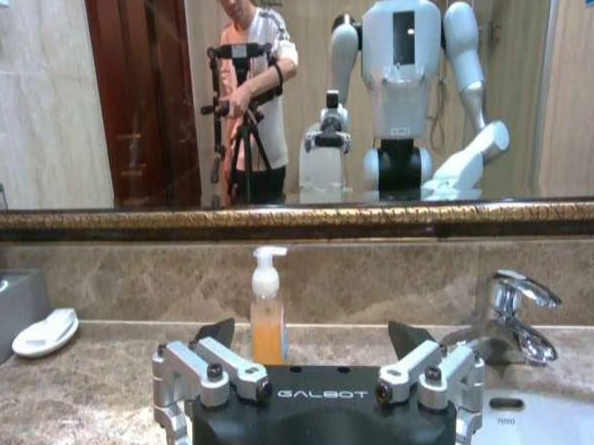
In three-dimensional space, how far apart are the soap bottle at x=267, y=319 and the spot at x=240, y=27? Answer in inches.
Roughly 57 inches.
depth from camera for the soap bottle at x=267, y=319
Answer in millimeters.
I'd estimate 482 millimeters.
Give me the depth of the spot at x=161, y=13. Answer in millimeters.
1799 millimeters.
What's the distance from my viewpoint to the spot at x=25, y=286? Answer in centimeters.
Depth: 61 centimeters.
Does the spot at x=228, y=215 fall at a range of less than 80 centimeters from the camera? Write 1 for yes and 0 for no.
1
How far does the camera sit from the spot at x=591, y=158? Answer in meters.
It's 1.69 meters away.
